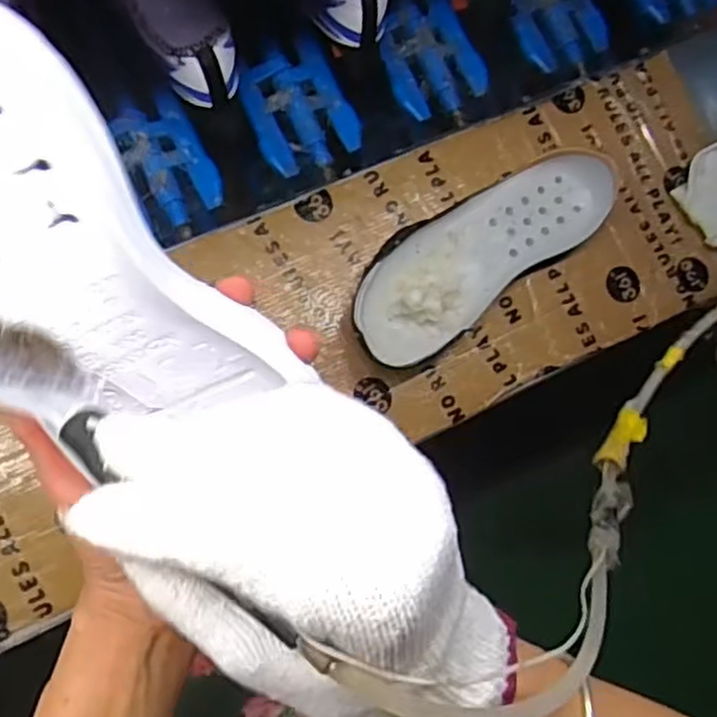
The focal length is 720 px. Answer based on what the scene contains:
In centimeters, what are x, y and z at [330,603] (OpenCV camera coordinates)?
(-0.7, 6.3, 18.4)

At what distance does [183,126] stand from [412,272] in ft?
0.796

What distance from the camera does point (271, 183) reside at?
82.0 cm

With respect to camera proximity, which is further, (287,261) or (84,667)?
(287,261)

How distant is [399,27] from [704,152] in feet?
0.976

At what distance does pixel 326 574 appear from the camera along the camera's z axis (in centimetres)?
18.5

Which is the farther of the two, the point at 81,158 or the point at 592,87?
the point at 592,87

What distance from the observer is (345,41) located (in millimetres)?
602

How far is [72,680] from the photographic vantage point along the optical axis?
0.985ft

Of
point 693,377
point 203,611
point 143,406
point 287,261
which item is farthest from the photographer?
point 693,377

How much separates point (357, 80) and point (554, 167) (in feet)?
1.037

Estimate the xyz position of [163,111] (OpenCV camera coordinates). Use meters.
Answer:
(-0.171, -0.217, 0.631)

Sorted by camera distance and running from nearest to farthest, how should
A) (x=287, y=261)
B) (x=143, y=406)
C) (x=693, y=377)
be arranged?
1. (x=143, y=406)
2. (x=287, y=261)
3. (x=693, y=377)

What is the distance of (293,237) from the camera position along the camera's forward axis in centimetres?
60.5

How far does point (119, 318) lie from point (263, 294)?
346mm

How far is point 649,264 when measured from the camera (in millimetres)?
652

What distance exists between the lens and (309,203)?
1.990 ft

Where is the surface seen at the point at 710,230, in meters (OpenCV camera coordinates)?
(0.318, -0.116, 0.649)

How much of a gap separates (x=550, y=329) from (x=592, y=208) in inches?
4.26

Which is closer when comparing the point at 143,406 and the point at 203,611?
the point at 203,611

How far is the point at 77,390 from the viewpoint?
247mm

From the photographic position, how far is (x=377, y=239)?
2.019ft
